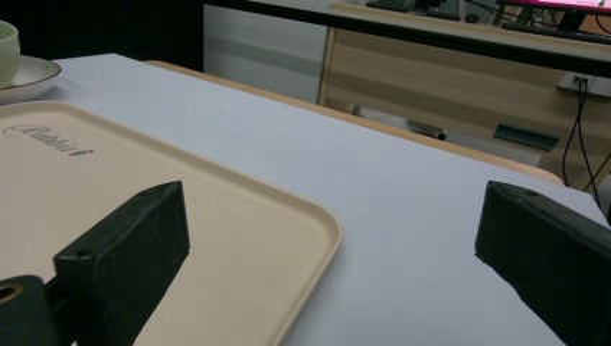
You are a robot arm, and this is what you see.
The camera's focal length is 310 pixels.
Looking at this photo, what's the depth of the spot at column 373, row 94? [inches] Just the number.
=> 55
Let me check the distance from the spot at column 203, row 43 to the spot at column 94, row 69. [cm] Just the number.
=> 133
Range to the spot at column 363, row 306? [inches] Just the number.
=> 7
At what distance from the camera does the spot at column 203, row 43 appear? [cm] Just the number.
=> 172
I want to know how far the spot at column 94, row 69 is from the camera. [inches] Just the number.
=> 20
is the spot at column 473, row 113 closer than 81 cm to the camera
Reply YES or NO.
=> NO
